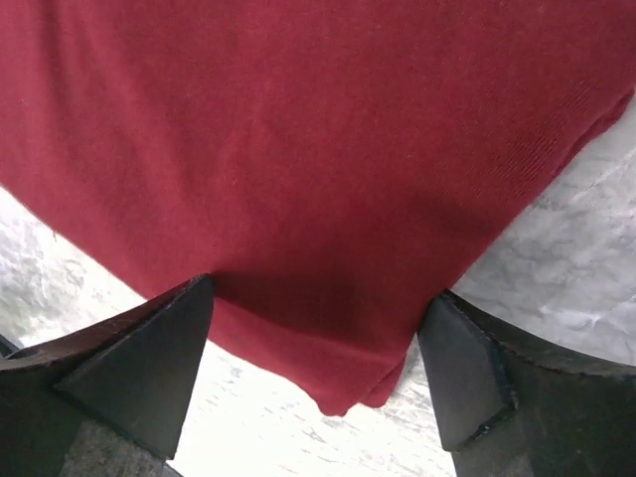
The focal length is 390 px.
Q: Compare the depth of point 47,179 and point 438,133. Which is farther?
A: Point 47,179, I'd say.
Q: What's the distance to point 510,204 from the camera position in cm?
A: It's 10.9cm away.
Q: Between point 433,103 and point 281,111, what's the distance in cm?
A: It's about 4.6cm.
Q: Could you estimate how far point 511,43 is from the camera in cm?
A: I'd say 9.2cm.
